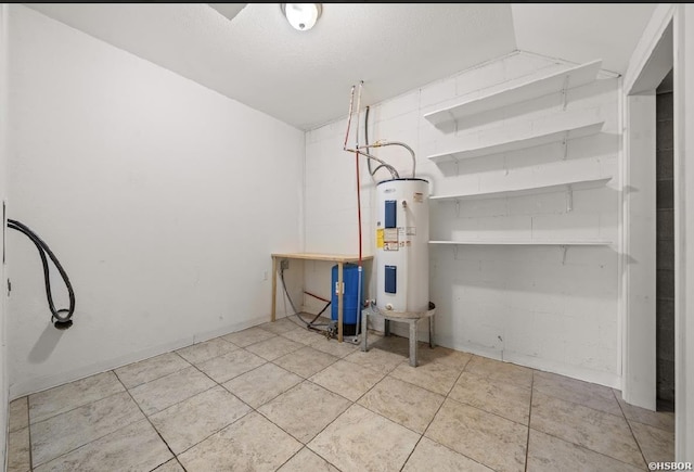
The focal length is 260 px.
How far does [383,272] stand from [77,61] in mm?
2845

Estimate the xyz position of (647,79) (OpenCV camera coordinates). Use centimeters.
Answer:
(182, -94, 160)

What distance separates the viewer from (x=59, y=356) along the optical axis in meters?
1.86

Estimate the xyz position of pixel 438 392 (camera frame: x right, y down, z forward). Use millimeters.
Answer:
(625, 1065, 1805)

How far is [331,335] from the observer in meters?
2.76

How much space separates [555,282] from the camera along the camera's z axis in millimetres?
2043

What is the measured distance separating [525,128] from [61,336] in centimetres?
383

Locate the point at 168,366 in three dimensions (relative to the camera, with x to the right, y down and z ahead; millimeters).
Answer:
(-1445, 1054, 2143)

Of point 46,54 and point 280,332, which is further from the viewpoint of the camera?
point 280,332

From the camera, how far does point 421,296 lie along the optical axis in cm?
231

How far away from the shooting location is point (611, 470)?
122cm

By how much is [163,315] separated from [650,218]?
369 centimetres

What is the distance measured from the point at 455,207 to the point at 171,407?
2604 millimetres

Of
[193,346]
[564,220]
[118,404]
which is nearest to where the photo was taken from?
[118,404]

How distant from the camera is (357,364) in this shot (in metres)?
2.20

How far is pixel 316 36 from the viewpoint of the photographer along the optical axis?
6.56 ft

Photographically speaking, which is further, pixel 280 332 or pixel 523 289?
pixel 280 332

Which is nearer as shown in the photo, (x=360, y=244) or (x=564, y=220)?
(x=564, y=220)

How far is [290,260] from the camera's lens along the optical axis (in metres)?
3.54

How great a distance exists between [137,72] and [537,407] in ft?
12.7

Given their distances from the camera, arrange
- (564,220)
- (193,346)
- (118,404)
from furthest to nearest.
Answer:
(193,346), (564,220), (118,404)

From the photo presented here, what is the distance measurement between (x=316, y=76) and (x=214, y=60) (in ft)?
2.89

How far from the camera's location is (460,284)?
2459 millimetres
